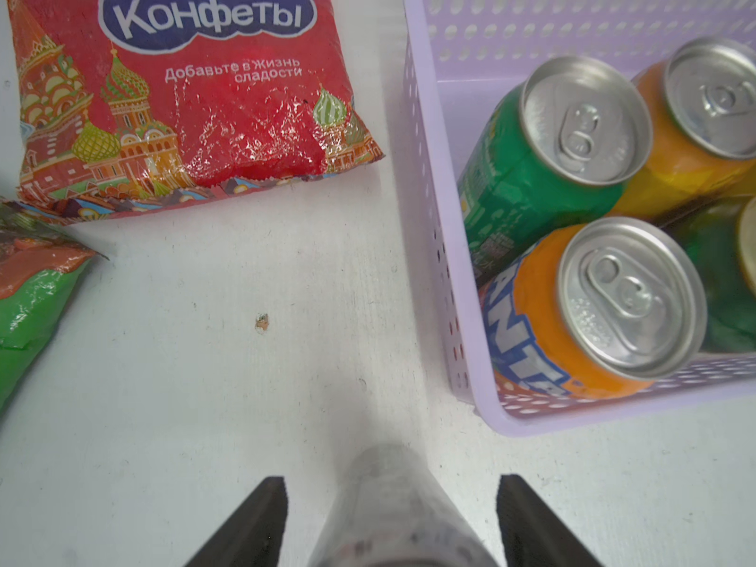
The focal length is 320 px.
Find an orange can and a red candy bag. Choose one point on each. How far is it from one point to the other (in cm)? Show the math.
Orange can: pixel (713, 95), depth ≈ 14.0 cm
Red candy bag: pixel (186, 103), depth ≈ 18.4 cm
Difference in the image plane ≈ 25.8 cm
Depth difference = 18.4 − 14.0 = 4.4 cm
Total distance = √(difference in the image plane² + depth difference²) = √(25.8² + 4.4²) = 26.2 cm
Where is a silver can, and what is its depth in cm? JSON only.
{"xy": [631, 294], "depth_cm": 11.1}
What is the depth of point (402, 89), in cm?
26.0
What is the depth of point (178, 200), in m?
0.197
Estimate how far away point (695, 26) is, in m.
0.245
